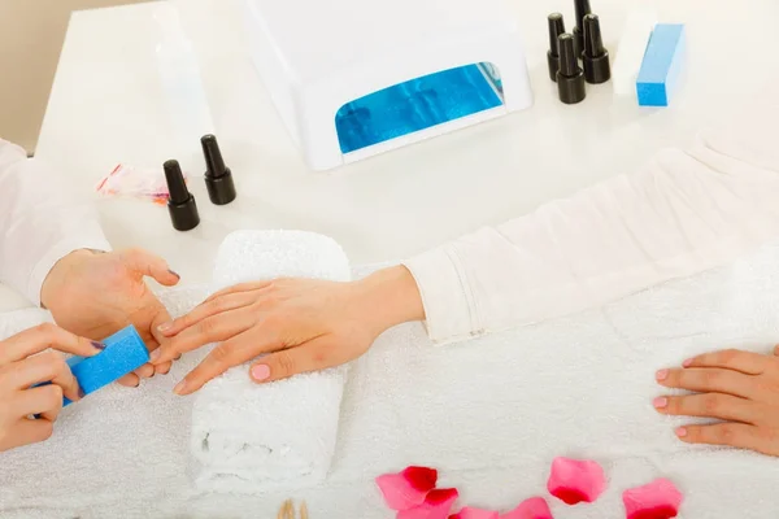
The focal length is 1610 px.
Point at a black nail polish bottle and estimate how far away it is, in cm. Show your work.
Location: (569, 73)
Edge pixels: (565, 34), (573, 104)
Span in pixels = sqrt((573 - 565)^2 + (104 - 34)^2) = 70 px
True span: about 7.6 cm
Distance from the camera = focal length * true span / span in pixels = 1610 * 7.6 / 70 = 174.8 cm
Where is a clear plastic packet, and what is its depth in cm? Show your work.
Location: (135, 184)
Edge pixels: (99, 182), (187, 181)
Span in pixels = sqrt((187 - 99)^2 + (182 - 181)^2) = 88 px
True span: about 9.6 cm
Distance from the camera = focal length * true span / span in pixels = 1610 * 9.6 / 88 = 175.6 cm
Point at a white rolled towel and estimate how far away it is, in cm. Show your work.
Location: (272, 410)
Edge pixels: (256, 491), (287, 231)
Span in pixels = sqrt((287 - 256)^2 + (491 - 231)^2) = 262 px
True span: about 22.9 cm
Distance from the camera = focal length * true span / span in pixels = 1610 * 22.9 / 262 = 140.7 cm
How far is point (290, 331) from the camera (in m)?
1.472
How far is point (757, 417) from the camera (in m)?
1.393
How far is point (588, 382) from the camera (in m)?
1.455
